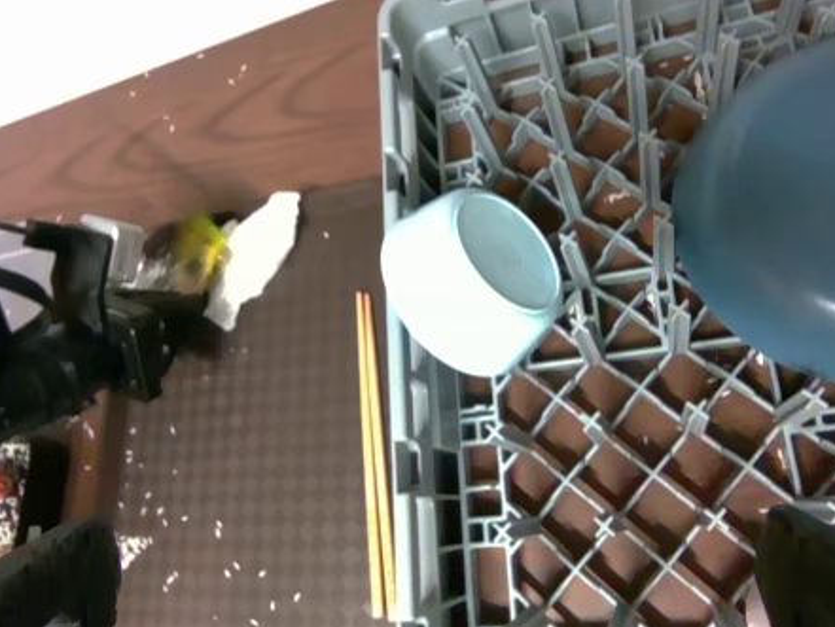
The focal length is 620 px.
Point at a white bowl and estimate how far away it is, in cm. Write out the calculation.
Pixel: (464, 256)
Opposite edges: (415, 212), (531, 347)
Size in the image = √((531 − 415)² + (347 − 212)²) = 178 px
Physical size ≈ 10.3 cm
Distance = focal length × physical size / size in the image = 620 × 10.3 / 178 = 35.9 cm
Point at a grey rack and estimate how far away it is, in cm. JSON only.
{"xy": [550, 93], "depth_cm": 39.1}
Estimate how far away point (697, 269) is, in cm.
33.6
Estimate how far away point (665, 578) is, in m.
0.37
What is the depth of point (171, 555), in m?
0.49
